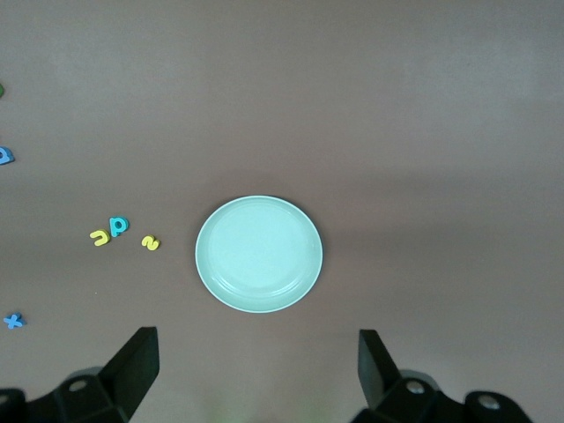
Input: Please report the left/right offset of the empty green plate @ (258, 254) from the gripper. Reply in plain English.
Output: In the left-right direction, the empty green plate @ (258, 254) is displaced from the claw by 0.027 m left.
Input: Compute the distance along the gripper's forward axis from the finger tips to the empty green plate @ (258, 254). Reply in plain English.
Output: In the pointing direction, the distance still to close between the jaws and the empty green plate @ (258, 254) is 0.388 m.
